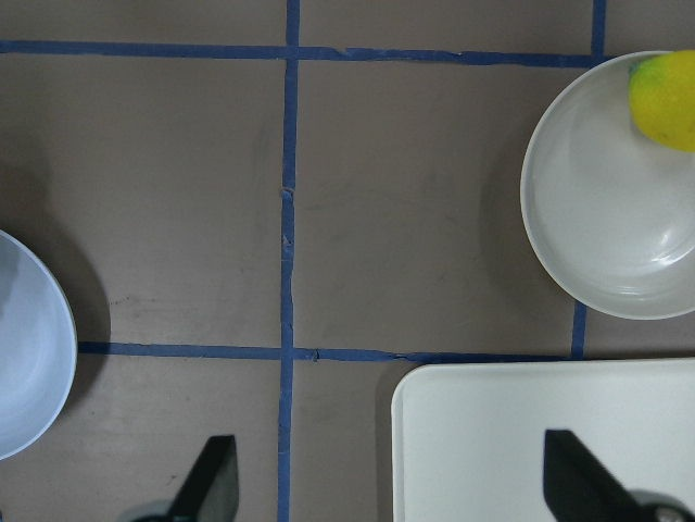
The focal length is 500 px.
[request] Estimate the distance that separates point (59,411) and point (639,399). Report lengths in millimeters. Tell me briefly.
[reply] Estimated: 472 millimetres.
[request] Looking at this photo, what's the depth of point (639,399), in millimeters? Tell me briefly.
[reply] Somewhere near 416 millimetres.
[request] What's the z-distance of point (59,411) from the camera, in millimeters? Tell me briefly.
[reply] Looks like 398 millimetres.
